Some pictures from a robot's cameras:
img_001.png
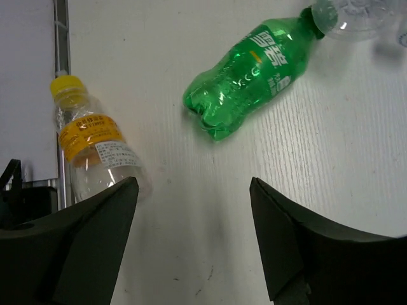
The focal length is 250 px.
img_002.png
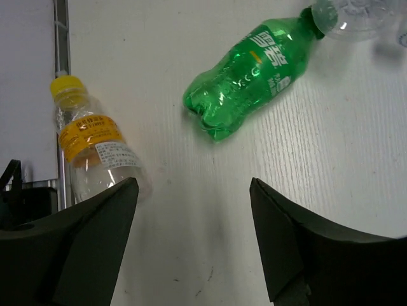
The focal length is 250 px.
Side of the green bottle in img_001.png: right.
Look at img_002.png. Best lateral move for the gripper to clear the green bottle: left.
